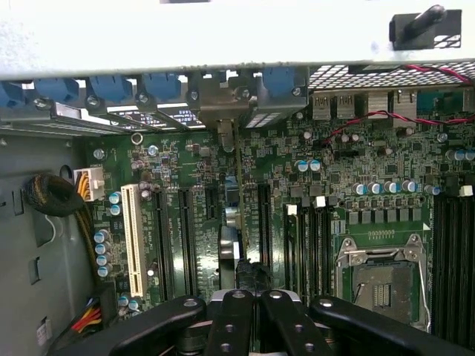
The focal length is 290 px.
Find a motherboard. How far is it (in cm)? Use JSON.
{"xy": [327, 204], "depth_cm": 21.7}
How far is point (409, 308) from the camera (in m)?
0.243
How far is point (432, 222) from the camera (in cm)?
23.8
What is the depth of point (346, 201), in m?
0.234
